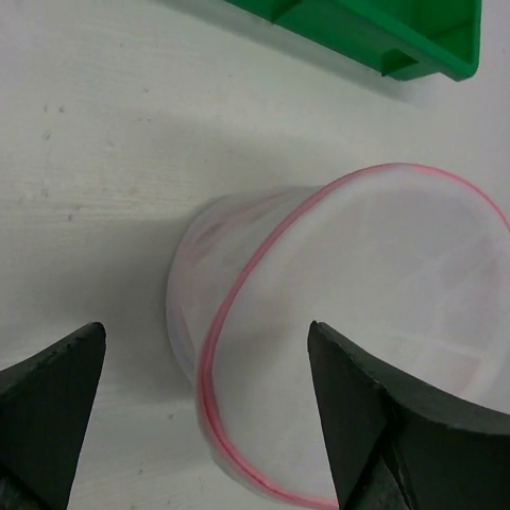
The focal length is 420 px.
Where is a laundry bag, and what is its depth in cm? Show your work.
Pixel: (392, 254)
Endpoints: (198, 413), (484, 195)
Span in pixels = √((484 − 198)² + (413 − 195)²) = 360 px
True span ≈ 14.9 cm
Distance = focal length × true span ÷ span in pixels = 420 × 14.9 ÷ 360 = 17.4 cm
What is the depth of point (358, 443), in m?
0.095
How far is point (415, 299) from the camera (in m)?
0.188
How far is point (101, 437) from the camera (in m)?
0.241
